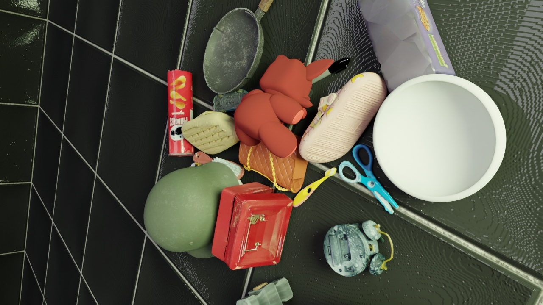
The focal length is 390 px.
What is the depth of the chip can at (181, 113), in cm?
107.1
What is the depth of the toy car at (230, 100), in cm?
93.4
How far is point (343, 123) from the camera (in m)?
0.643
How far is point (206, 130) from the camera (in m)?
0.883
